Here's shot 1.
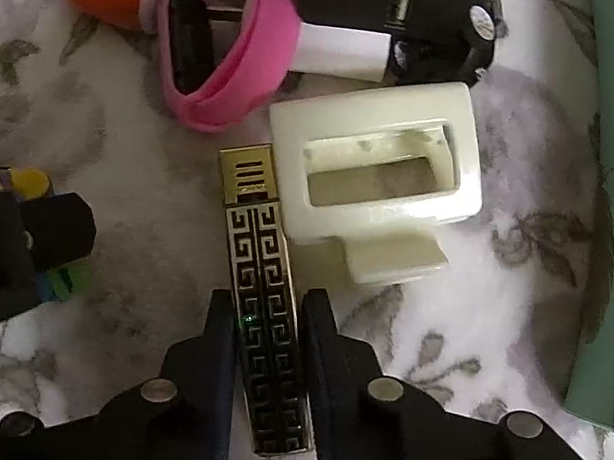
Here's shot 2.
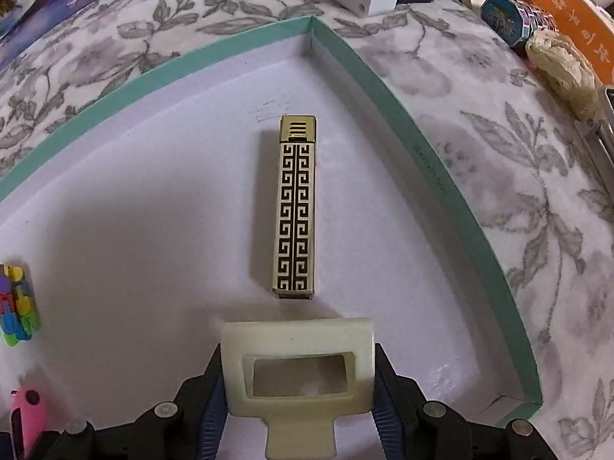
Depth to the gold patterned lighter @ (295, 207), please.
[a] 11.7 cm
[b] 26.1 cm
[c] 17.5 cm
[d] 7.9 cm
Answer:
a
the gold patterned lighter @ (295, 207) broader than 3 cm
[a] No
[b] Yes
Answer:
a
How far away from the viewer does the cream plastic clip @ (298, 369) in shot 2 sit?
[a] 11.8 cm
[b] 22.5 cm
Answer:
a
